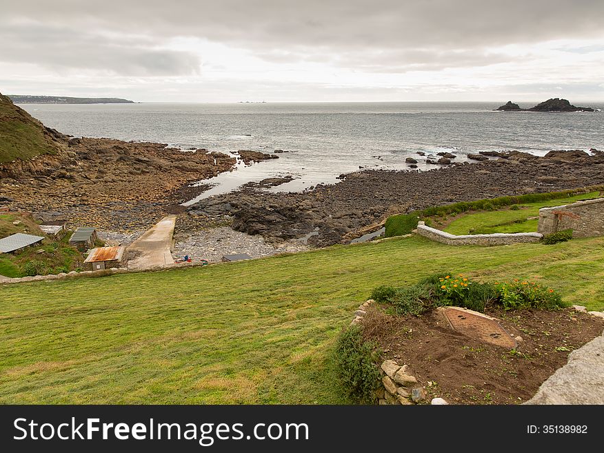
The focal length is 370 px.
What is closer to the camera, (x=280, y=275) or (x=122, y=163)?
(x=280, y=275)

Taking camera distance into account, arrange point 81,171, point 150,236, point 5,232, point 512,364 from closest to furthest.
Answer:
point 512,364 → point 5,232 → point 150,236 → point 81,171

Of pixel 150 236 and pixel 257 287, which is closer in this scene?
pixel 257 287

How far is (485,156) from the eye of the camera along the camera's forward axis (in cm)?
7625

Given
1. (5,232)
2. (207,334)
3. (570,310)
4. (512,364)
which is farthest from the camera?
(5,232)

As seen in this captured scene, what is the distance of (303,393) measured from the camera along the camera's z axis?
7547 mm

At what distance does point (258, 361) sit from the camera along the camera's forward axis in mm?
8906

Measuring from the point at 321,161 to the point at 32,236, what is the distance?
196ft

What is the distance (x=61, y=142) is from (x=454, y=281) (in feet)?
272

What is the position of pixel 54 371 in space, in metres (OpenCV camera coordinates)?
(-6.43, 3.75, 9.62)

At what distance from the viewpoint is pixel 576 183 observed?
5047cm

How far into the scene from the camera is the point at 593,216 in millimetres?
19375

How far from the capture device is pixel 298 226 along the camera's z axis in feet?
125

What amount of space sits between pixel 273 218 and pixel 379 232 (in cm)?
1112

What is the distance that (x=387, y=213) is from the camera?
40187mm

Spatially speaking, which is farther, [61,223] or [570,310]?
[61,223]

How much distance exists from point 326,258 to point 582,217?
13620 millimetres

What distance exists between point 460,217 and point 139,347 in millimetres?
24602

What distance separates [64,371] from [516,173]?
6440 centimetres

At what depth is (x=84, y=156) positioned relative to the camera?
6775 cm

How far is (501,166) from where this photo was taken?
6438 centimetres

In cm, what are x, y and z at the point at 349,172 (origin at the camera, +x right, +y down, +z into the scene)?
(840, -967, 6594)

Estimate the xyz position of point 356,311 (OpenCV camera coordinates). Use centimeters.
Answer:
(135, 210, 912)
